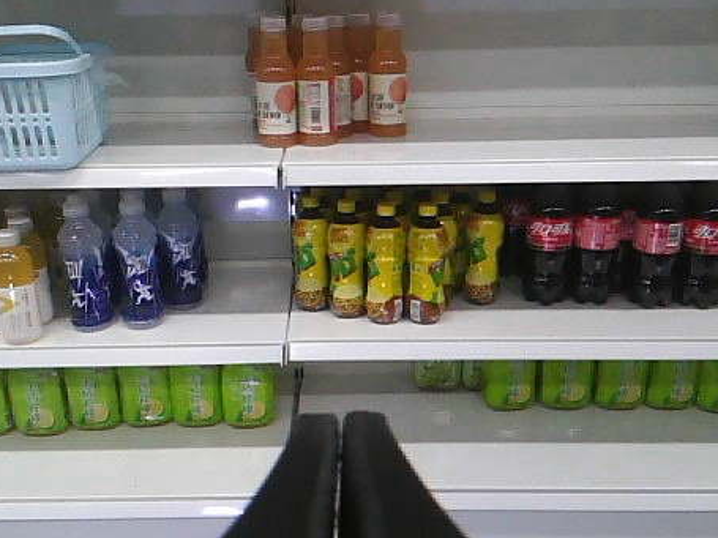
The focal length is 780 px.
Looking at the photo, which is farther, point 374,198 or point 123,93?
point 123,93

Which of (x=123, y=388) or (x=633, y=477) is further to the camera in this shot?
(x=123, y=388)

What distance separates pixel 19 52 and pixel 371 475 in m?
1.341

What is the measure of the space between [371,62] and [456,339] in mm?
481

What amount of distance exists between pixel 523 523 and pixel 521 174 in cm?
60.4

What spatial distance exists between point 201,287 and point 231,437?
290 millimetres

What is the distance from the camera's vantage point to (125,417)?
1.500 meters

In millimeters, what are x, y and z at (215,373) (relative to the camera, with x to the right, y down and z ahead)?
(-270, 196, 1459)

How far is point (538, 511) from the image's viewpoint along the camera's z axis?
1.333 meters

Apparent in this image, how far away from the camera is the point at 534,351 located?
127.0cm

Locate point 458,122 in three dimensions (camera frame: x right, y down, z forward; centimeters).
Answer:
(18.1, -26.9, 143.9)

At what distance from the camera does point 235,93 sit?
4.788ft

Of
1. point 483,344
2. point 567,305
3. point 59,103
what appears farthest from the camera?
point 567,305

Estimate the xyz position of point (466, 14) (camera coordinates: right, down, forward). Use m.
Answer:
(0.193, -0.459, 1.425)

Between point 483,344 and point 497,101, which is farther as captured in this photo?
point 497,101

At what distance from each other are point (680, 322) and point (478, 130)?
18.55 inches

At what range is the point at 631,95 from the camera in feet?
4.835

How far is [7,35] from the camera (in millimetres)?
1044

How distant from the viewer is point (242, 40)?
1.431 meters

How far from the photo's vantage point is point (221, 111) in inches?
57.73

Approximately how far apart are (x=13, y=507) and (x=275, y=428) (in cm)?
46.9

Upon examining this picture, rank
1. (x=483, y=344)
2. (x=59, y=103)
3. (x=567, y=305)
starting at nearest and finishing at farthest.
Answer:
(x=59, y=103)
(x=483, y=344)
(x=567, y=305)

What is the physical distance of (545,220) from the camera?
4.386 feet
